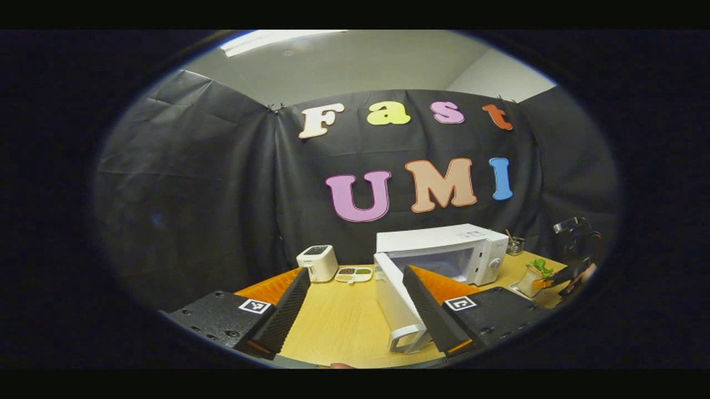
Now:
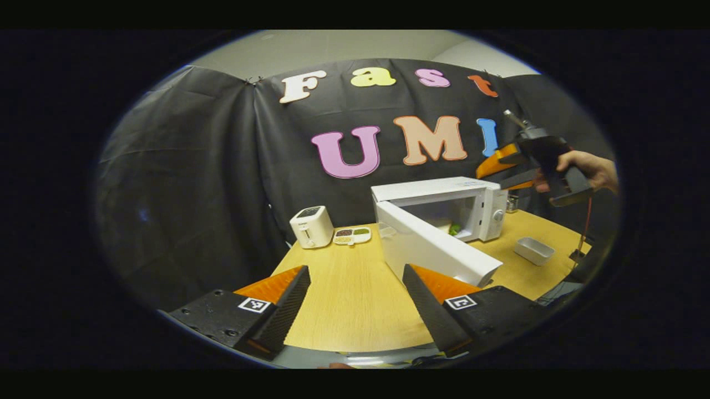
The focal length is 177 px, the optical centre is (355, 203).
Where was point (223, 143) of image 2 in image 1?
[243, 174]
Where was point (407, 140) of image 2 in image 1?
[417, 187]
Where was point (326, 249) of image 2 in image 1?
[327, 284]
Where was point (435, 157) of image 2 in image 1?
[443, 204]
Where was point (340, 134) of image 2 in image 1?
[353, 177]
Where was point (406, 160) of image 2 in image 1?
[414, 208]
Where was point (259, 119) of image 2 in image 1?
[278, 152]
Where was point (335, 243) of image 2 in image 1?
[336, 279]
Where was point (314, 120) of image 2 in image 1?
[330, 161]
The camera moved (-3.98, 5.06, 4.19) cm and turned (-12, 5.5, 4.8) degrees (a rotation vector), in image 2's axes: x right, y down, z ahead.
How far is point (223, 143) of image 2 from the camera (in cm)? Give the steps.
In image 1: (243, 174)
Lens distortion: too large to triangulate
Depth ~ 58.8 cm
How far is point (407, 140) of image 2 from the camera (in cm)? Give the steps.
In image 1: (417, 187)
Lens distortion: too large to triangulate
Depth ~ 75.2 cm
